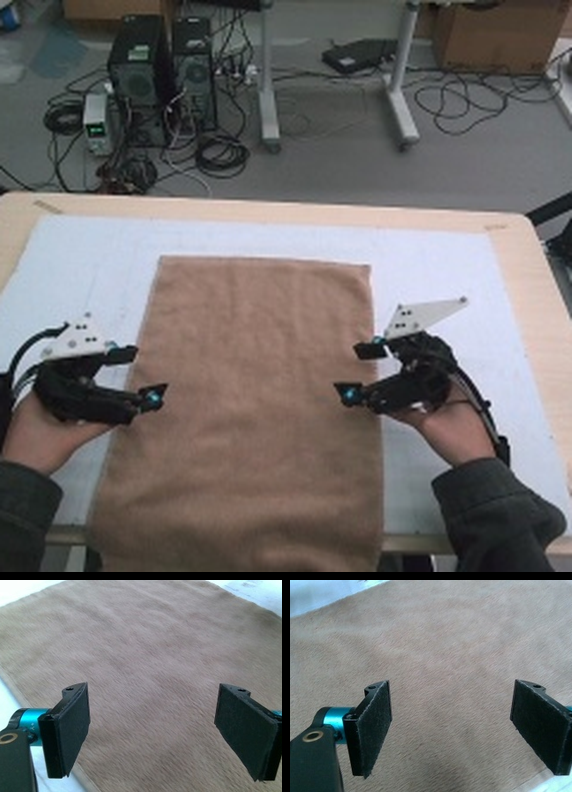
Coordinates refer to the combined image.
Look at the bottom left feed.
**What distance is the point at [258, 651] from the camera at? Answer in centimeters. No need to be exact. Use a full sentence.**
In camera coordinates, the point at [258, 651] has a depth of 25 cm.

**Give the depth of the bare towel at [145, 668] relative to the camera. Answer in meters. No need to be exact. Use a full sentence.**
The camera sees the bare towel at [145, 668] at a depth of 0.21 m.

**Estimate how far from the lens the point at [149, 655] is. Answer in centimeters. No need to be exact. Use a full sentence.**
The point at [149, 655] lies at roughly 23 cm from the camera.

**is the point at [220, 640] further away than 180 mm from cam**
yep

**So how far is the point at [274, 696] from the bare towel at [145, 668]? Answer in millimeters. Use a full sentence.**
The distance from the point at [274, 696] to the bare towel at [145, 668] is 143 mm.

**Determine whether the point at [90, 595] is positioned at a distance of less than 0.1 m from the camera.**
nope

